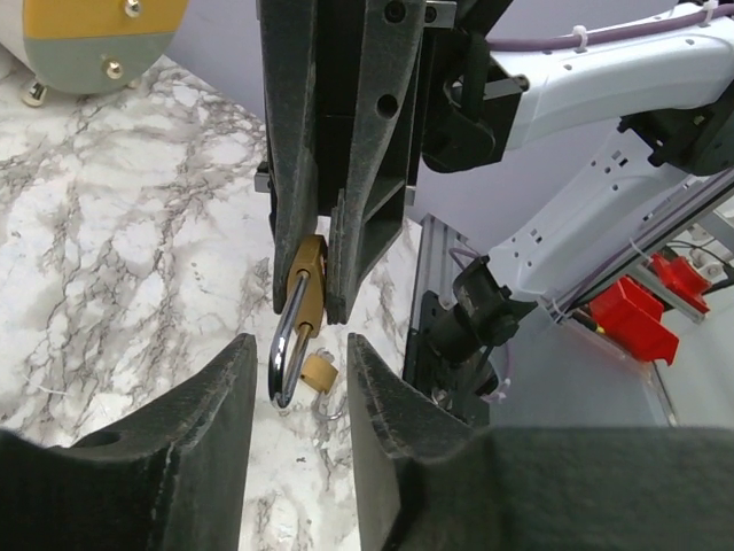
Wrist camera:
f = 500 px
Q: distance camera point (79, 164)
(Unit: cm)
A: 52 centimeters, roughly.
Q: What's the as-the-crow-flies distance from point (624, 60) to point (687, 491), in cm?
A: ~38 centimeters
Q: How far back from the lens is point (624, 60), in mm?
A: Close to 348 millimeters.
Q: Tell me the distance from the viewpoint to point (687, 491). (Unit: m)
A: It's about 0.03 meters away.
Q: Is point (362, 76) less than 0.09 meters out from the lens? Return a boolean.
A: false
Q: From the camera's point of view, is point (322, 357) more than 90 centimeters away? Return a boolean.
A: false
